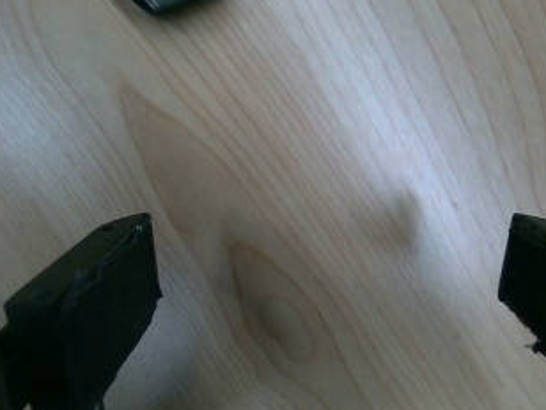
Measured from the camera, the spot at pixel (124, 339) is 3.0 inches away.
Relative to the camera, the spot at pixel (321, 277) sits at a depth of 5.0 inches.
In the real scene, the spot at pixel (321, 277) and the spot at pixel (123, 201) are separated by 2.7 inches, point to point.
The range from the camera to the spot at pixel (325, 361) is 5.1 inches.
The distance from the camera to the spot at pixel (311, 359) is 5.1 inches.
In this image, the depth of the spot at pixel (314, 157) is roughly 4.8 inches.
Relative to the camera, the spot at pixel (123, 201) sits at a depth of 4.8 inches.
